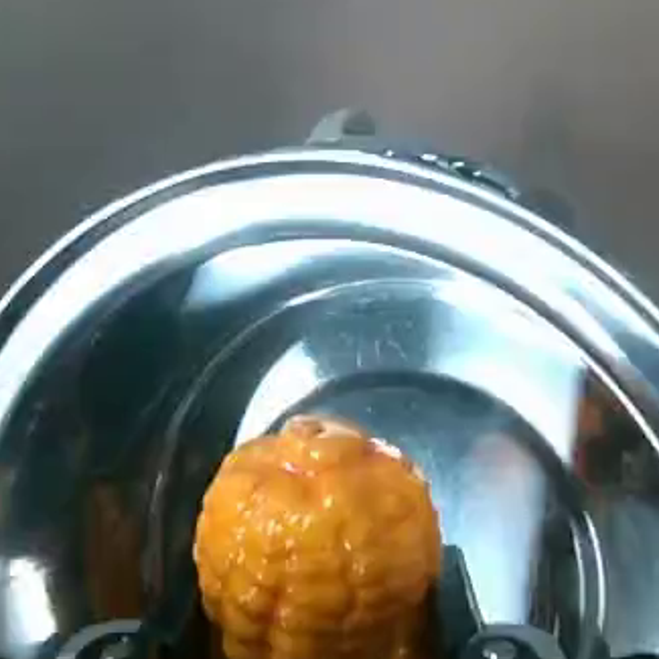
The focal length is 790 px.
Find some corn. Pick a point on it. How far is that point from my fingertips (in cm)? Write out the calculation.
Where the fingertips would meet: pixel (326, 578), depth: about 15.6 cm
Corn: pixel (319, 524), depth: about 12.7 cm
Ahead = object depth - fingertip depth = 12.7 - 15.6 = -2.9 cm
Right of the fingertips: about 0.0 cm
Down from the fingertips: about -1.9 cm
Straight-line distance = sqrt(ahead^2 + right^2 + down^2) = sqrt((-2.9)^2 + 0.0^2 + (-1.9)^2) = 3.5 cm
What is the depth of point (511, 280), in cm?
16.2
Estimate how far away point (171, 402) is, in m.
0.225
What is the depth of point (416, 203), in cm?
16.2
